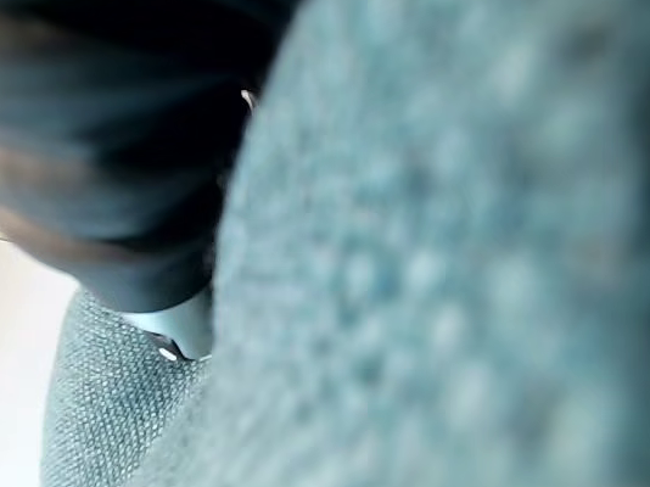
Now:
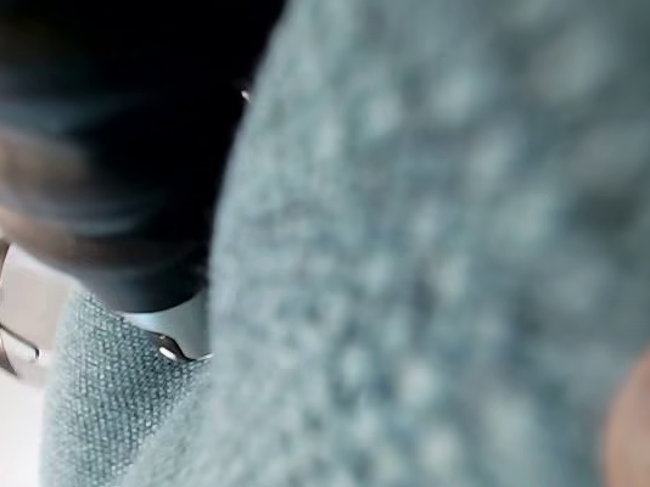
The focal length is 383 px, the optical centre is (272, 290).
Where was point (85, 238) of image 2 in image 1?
on the gripper
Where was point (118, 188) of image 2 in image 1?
on the gripper
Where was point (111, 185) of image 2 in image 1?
on the gripper
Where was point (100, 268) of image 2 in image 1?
on the gripper
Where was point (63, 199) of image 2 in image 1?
on the gripper
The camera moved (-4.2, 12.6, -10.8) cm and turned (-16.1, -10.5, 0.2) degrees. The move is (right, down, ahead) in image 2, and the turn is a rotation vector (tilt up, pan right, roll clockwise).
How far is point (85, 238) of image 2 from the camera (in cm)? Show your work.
Match in image 1: it moves with the camera, so can't triangulate
Depth ≈ 6.9 cm
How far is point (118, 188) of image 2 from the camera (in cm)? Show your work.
Match in image 1: it moves with the camera, so can't triangulate
Depth ≈ 6.1 cm
